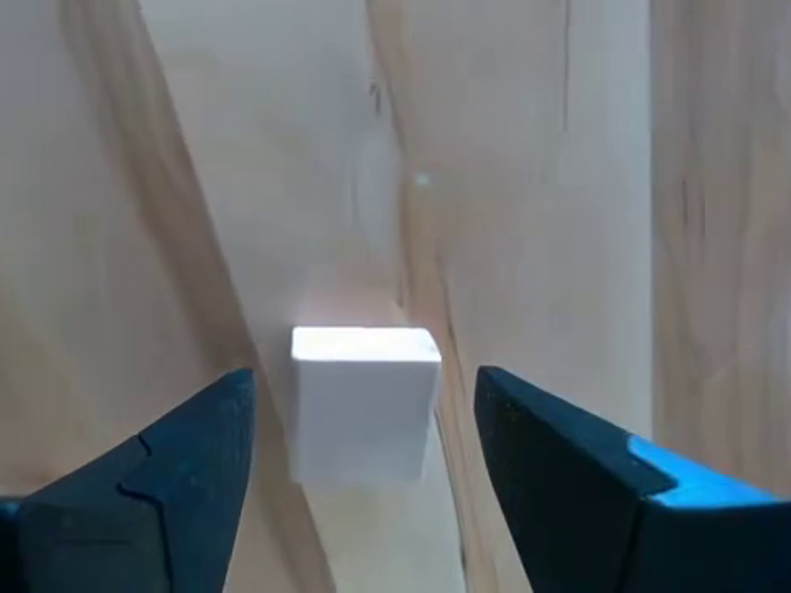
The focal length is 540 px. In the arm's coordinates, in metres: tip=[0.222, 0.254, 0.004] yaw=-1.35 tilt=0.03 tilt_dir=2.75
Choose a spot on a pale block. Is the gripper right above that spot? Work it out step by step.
Pale block: at (358, 404)
Going straight down, the gripper lands at: (371, 389)
Offset right in the picture ≈ -0.003 m
Offset up in the picture ≈ -0.003 m
Picture right, in the arm's axes = (cos(yaw), sin(yaw)) = (cos(-1.35), sin(-1.35)) = (0.219, -0.976)
Picture up, in the arm's axes = (-sin(yaw), cos(yaw)) = (0.976, 0.219)
Move = offset right × picture right + offset up × picture up = -0.003 × (0.219, -0.976) + (-0.003) × (0.976, 0.219) = (-0.004, 0.002) m
Target = tip + move = (0.222, 0.254) + (-0.004, 0.002) = (0.218, 0.256) m
Length of the move = √((-0.004)² + 0.002²) = 0.004 m
Lined up (within 0.02 m)? 0.004 < 0.02, so yes
